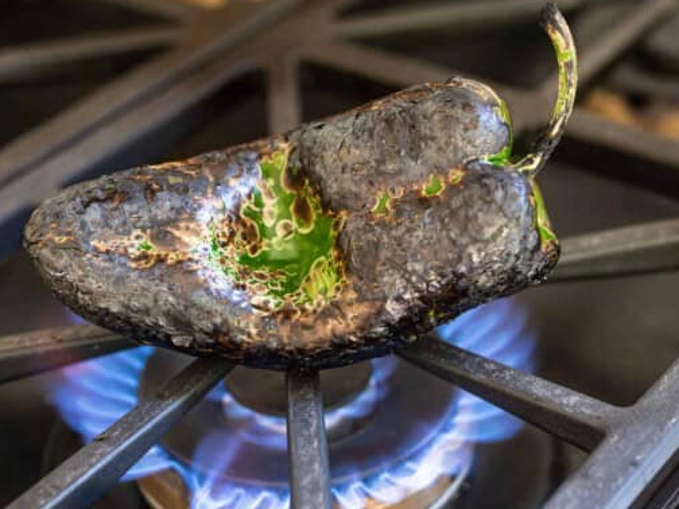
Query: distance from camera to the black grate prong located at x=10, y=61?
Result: Somewhere near 55.9 centimetres.
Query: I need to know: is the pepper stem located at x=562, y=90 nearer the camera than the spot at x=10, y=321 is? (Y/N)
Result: Y
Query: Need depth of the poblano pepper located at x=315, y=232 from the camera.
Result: It's roughly 40.2 centimetres from the lens.
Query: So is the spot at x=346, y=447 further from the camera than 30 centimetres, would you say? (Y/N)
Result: Y
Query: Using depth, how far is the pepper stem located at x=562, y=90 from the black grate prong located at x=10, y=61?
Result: 23.1 centimetres
